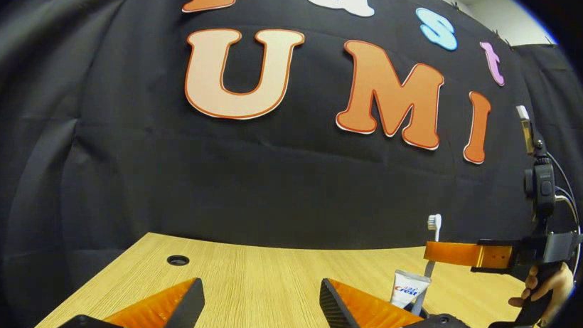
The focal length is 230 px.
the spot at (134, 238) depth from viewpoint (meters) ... 0.53
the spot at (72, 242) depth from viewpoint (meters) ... 0.41
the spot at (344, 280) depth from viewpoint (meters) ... 0.47
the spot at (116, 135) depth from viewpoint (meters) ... 0.50
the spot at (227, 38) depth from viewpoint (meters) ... 0.56
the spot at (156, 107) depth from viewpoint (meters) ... 0.54
